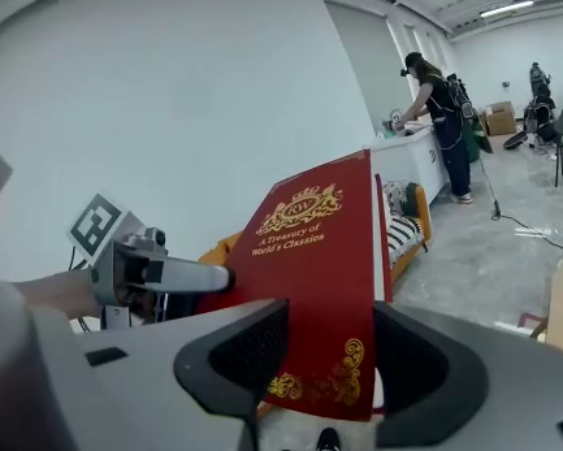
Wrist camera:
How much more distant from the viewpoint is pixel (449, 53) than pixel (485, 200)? 1.235 m
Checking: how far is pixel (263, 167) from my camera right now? 1.224 m
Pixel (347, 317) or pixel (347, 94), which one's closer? pixel (347, 317)
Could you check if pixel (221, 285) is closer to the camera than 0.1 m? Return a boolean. false
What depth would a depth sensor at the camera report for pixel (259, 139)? 1.192 m
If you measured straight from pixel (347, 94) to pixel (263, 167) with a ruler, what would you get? 1.056 m
